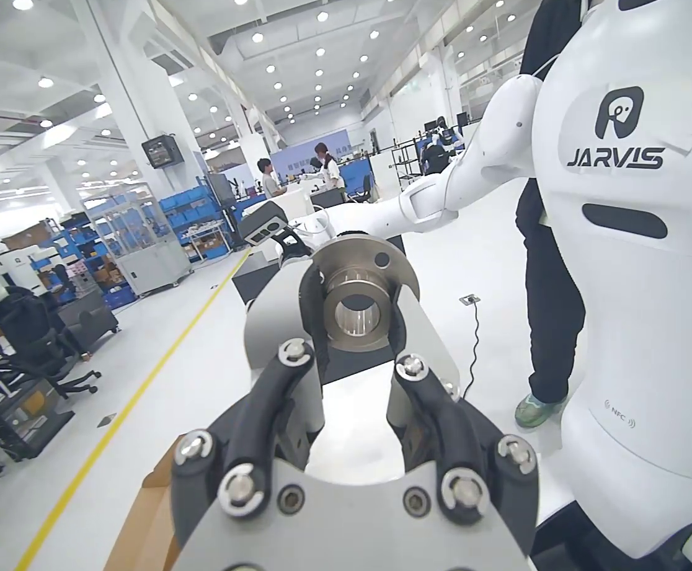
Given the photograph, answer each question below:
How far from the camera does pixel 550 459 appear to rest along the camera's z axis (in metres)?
0.730

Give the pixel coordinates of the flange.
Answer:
(356, 310)

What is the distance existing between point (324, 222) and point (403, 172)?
21.266ft

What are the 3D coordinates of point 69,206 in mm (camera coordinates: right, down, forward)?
(-5772, -1649, 6031)

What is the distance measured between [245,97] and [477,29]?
5.465 metres

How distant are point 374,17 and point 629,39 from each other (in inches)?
323.46

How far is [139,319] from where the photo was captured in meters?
4.516

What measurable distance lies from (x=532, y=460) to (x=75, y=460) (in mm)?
2955

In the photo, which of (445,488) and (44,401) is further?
(44,401)

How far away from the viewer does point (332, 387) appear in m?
0.759

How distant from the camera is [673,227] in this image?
17.4 cm

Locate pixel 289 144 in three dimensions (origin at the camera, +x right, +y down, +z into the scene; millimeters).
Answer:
(-1359, -3384, 7157)

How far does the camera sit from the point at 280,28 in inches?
233.78

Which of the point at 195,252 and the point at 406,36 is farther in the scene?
the point at 406,36

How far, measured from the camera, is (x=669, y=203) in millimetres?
165

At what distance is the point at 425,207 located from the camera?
0.641 metres

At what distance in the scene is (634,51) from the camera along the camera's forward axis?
17.0 cm

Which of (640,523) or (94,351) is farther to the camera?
(94,351)
